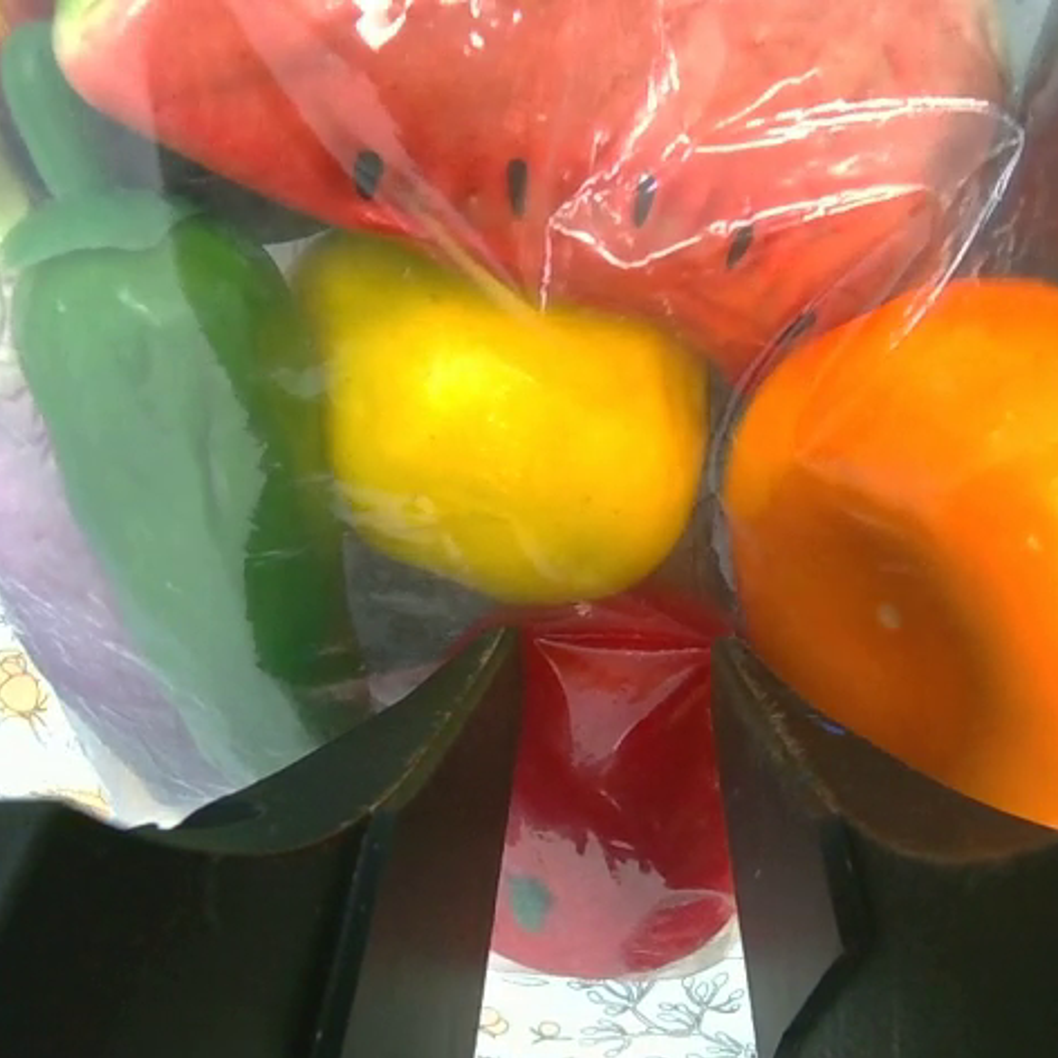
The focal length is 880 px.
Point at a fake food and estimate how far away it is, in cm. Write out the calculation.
Pixel: (507, 449)
Edges: (324, 380), (694, 502)
Size in the image = √((694 - 324)² + (502 - 380)²) = 390 px
Actual size ≈ 5.6 cm
Distance = focal length × actual size / size in the image = 880 × 5.6 / 390 = 12.6 cm
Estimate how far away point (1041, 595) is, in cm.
11.2
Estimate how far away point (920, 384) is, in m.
0.115
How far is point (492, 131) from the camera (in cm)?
11.1
